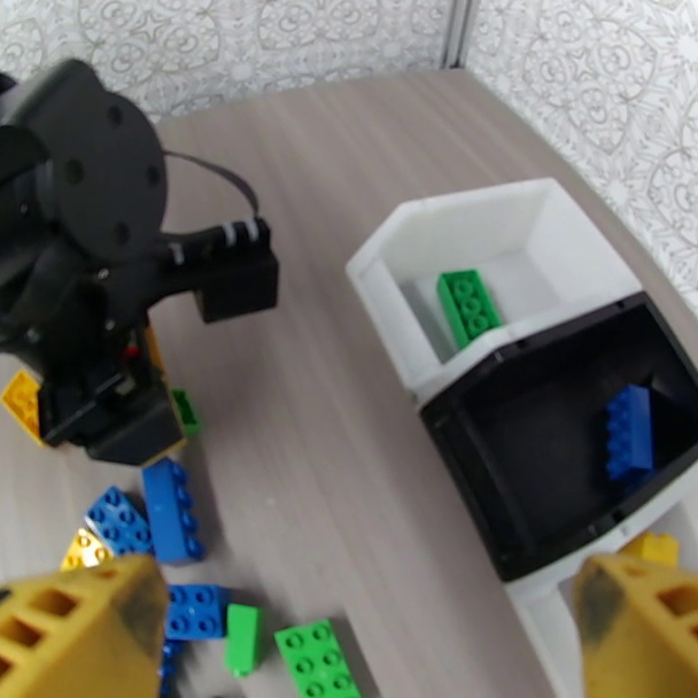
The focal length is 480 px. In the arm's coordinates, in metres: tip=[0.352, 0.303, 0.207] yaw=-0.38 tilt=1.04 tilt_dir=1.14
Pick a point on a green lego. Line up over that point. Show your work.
Green lego: at (311, 650)
Spot straight below the gripper: (352, 612)
Gap right in the image ~ -0.024 m
Gap up in the image ~ -0.024 m
Image right, in the arm's axes = (cos(yaw), sin(yaw)) = (cos(-0.38), sin(-0.38)) = (0.929, -0.371)
Image up, in the arm's axes = (-sin(yaw), cos(yaw)) = (0.371, 0.929)
Move = gap right * image right + gap up * image up = -0.024 * (0.929, -0.371) + (-0.024) * (0.371, 0.929) = (-0.031, -0.013) m
Goal = tip + move = (0.352, 0.303) + (-0.031, -0.013) = (0.321, 0.290) m
Length of the move = sqrt((-0.031)**2 + (-0.013)**2) = 0.034 m
Lined up already (within 0.02 m)? 0.034 >= 0.02, so no
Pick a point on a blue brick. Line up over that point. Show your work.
Blue brick: at (173, 527)
Spot straight below the gripper: (352, 612)
Gap right in the image ~ -0.105 m
Gap up in the image ~ 0.040 m
Image right, in the arm's axes = (cos(yaw), sin(yaw)) = (cos(-0.38), sin(-0.38)) = (0.929, -0.371)
Image up, in the arm's axes = (-sin(yaw), cos(yaw)) = (0.371, 0.929)
Move = gap right * image right + gap up * image up = -0.105 * (0.929, -0.371) + 0.040 * (0.371, 0.929) = (-0.083, 0.076) m
Goal = tip + move = (0.352, 0.303) + (-0.083, 0.076) = (0.269, 0.379) m
Length of the move = sqrt((-0.083)**2 + 0.076**2) = 0.113 m
Lined up already (within 0.02 m)? 0.113 >= 0.02, so no
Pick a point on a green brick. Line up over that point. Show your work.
Green brick: at (243, 619)
Spot straight below the gripper: (352, 612)
Gap right in the image ~ -0.060 m
Gap up in the image ~ -0.009 m
Image right, in the arm's axes = (cos(yaw), sin(yaw)) = (cos(-0.38), sin(-0.38)) = (0.929, -0.371)
Image up, in the arm's axes = (-sin(yaw), cos(yaw)) = (0.371, 0.929)
Move = gap right * image right + gap up * image up = -0.060 * (0.929, -0.371) + (-0.009) * (0.371, 0.929) = (-0.059, 0.014) m
Goal = tip + move = (0.352, 0.303) + (-0.059, 0.014) = (0.293, 0.317) m
Length of the move = sqrt((-0.059)**2 + 0.014**2) = 0.061 m
Lined up already (within 0.02 m)? 0.061 >= 0.02, so no
